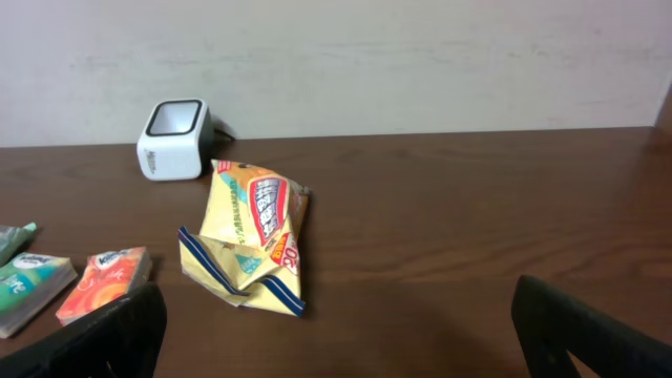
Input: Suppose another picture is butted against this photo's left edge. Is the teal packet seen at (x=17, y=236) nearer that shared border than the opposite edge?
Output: yes
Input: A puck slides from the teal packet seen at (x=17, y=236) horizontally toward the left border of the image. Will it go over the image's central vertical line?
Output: no
